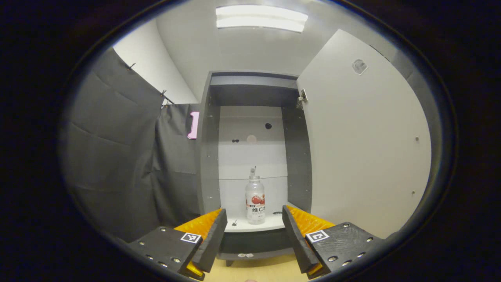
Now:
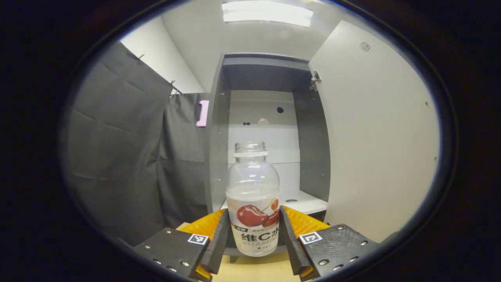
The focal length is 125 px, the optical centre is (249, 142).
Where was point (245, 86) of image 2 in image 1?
[234, 103]
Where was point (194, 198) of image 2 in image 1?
[188, 208]
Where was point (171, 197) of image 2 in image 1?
[166, 207]
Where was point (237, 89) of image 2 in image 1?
[226, 105]
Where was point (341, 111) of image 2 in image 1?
[324, 135]
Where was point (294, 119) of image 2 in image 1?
[281, 135]
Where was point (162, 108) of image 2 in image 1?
[154, 119]
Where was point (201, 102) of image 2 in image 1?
[192, 113]
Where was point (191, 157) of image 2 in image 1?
[184, 168]
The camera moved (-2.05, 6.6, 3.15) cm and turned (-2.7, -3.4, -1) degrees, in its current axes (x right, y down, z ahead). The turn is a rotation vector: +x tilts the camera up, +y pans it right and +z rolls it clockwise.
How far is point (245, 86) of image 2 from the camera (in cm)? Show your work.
Match in image 1: (234, 103)
Lens distortion: too large to triangulate
Estimated depth ~ 61.8 cm
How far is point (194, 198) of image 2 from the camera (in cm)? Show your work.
Match in image 1: (188, 208)
Lens distortion: too large to triangulate
Estimated depth ~ 90.3 cm
